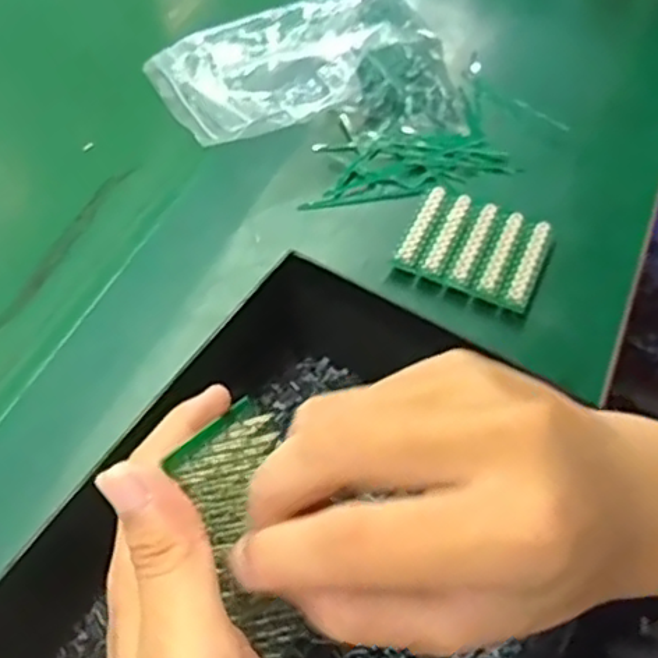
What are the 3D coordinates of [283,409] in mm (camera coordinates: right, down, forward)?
(-24, 41, 385)

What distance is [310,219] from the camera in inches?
21.10

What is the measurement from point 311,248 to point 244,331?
13.0 centimetres

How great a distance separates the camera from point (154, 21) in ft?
3.29

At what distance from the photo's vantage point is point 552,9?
82.6 cm

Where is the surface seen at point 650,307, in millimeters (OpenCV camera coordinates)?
(371, -20, 980)

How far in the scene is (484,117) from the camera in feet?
2.04

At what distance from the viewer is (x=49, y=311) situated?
47.1 centimetres

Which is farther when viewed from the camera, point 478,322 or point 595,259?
point 595,259

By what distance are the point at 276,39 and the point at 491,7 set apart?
0.31 m

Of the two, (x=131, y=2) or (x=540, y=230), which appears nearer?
(x=540, y=230)

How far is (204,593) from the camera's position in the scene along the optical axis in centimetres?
18.9

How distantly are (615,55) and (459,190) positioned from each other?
1.097 ft

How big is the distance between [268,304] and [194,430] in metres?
0.18

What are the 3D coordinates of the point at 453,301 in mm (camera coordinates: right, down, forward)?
(75, -15, 503)

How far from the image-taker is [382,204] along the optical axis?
54.8 cm

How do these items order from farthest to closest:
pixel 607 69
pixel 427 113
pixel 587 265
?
pixel 607 69
pixel 427 113
pixel 587 265

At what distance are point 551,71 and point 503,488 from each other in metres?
0.71

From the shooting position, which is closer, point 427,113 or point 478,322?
point 478,322

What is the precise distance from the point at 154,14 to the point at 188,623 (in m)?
0.96

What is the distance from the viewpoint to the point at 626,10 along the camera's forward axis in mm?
820

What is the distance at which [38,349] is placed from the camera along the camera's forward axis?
1.474ft

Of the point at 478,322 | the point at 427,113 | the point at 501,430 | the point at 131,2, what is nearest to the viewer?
the point at 501,430
